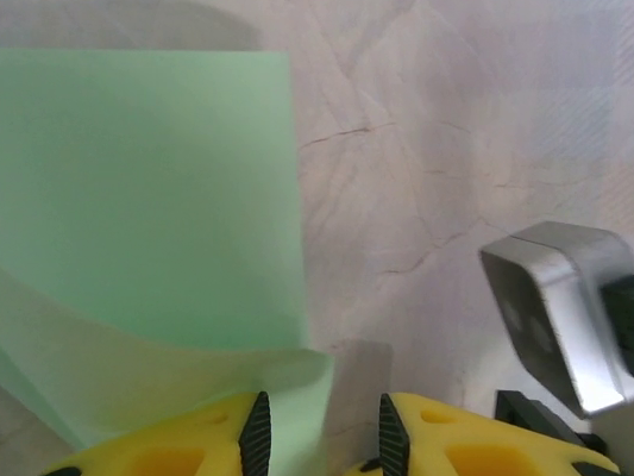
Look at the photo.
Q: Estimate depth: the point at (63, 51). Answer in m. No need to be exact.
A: 0.08
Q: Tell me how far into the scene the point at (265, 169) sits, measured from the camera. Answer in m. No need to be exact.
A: 0.11
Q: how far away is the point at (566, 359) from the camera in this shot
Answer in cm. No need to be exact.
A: 11
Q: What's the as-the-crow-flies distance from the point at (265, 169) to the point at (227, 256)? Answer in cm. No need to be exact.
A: 2
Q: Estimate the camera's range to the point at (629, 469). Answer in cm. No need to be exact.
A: 13
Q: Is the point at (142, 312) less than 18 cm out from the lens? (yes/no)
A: yes
